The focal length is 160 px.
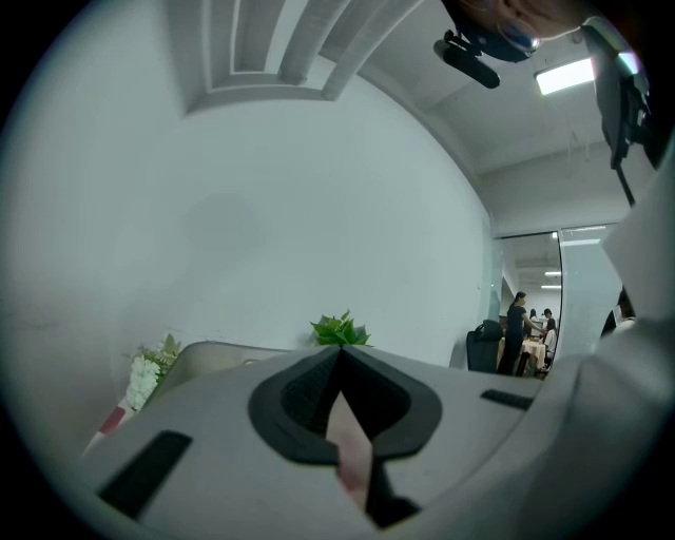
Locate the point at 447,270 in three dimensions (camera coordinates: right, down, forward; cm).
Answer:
(75.1, 1.7, 95.8)

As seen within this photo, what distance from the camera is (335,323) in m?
0.466

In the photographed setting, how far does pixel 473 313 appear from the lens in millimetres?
1205

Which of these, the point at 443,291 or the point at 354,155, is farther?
the point at 443,291

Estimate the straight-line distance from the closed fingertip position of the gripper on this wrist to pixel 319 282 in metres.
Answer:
0.443

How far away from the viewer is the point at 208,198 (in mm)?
392

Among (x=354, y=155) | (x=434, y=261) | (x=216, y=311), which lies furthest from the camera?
(x=434, y=261)

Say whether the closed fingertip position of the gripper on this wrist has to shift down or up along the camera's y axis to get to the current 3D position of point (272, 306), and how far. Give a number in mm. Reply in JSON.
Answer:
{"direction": "down", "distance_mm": 67}

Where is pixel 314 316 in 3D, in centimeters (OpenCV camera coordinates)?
(-7.7, 16.9, 53.3)

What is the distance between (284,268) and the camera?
496 mm

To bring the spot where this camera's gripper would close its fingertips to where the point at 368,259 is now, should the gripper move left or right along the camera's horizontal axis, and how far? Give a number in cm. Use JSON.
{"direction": "right", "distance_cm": 12.1}

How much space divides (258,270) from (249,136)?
499 millimetres

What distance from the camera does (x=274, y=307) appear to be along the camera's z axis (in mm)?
475

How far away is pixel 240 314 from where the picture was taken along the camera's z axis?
429mm

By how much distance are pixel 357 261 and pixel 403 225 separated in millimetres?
349

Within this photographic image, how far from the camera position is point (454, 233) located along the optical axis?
1042 mm

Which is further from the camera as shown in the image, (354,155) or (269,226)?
(354,155)

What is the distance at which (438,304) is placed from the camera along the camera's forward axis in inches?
34.86

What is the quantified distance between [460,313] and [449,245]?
0.559m

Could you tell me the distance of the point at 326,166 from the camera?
57.9 cm

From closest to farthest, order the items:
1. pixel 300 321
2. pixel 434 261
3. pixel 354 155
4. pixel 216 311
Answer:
pixel 216 311 → pixel 300 321 → pixel 354 155 → pixel 434 261

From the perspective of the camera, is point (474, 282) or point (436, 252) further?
point (474, 282)

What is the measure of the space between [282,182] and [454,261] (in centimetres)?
119.3

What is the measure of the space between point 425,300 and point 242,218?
939 mm

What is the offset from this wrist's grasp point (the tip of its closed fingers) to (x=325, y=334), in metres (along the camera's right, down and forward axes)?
(-0.043, 0.147, 0.345)

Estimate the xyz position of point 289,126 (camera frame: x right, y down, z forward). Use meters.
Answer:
(-0.195, -0.584, 0.510)

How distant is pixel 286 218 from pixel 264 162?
0.225m
